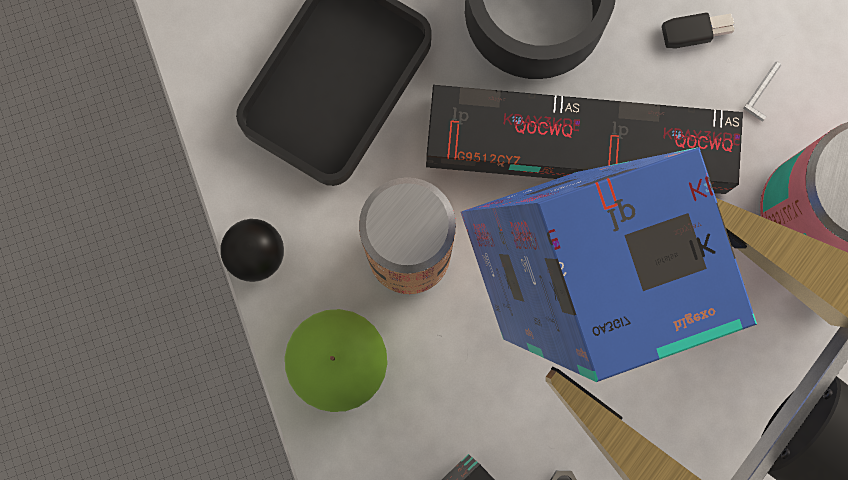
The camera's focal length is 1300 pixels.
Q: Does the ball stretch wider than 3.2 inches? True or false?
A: False
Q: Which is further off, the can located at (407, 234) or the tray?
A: The tray
